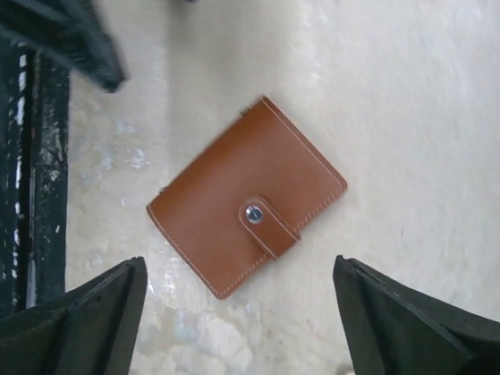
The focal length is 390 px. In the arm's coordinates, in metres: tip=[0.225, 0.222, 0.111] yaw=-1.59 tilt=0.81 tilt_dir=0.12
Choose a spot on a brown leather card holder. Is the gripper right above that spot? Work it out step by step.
Brown leather card holder: pixel (232, 211)
Going straight down, the gripper lands at: (262, 225)
Gap right in the image ≈ -0.019 m
Gap up in the image ≈ 0.008 m
Image right, in the arm's axes = (cos(yaw), sin(yaw)) = (cos(-1.59), sin(-1.59)) = (-0.019, -1.000)
Image up, in the arm's axes = (-sin(yaw), cos(yaw)) = (1.000, -0.019)
Move = gap right * image right + gap up * image up = -0.019 * (-0.019, -1.000) + 0.008 * (1.000, -0.019) = (0.008, 0.019) m
Target = tip + move = (0.225, 0.222) + (0.008, 0.019) = (0.233, 0.241) m
Distance to move = sqrt(0.008^2 + 0.019^2) = 0.021 m
Lined up (within 0.02 m)? 0.021 >= 0.02, so no
